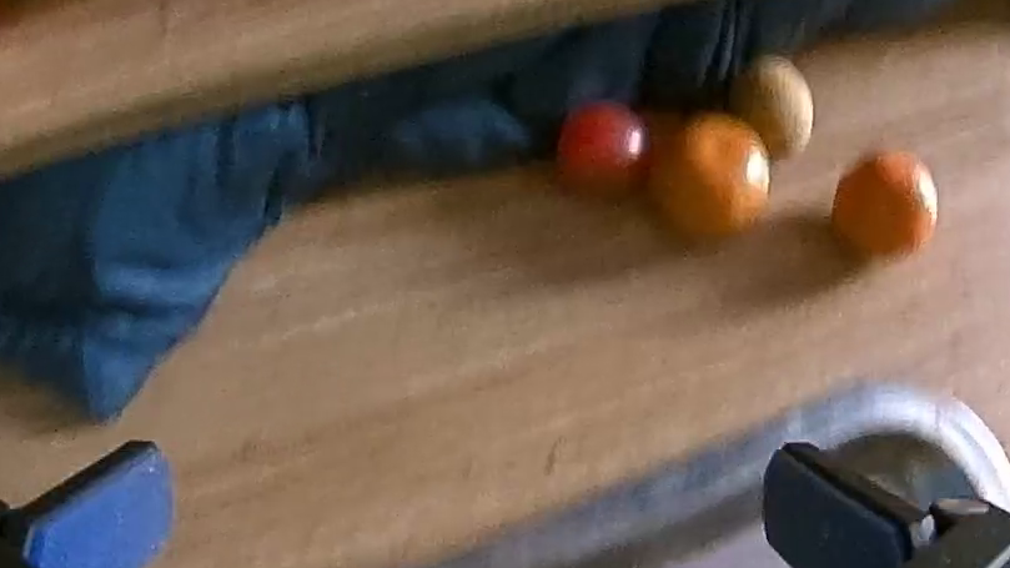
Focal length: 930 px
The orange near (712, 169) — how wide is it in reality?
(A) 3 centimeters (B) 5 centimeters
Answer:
(A) 3 centimeters
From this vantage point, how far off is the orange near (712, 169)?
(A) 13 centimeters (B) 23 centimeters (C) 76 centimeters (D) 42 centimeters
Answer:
(B) 23 centimeters
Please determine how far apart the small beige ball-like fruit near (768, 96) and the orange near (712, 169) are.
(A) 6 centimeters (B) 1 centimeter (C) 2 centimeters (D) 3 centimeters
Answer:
(D) 3 centimeters
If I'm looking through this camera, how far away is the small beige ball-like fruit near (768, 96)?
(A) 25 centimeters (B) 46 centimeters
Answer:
(A) 25 centimeters
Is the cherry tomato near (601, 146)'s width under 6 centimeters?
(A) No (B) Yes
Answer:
(B) Yes
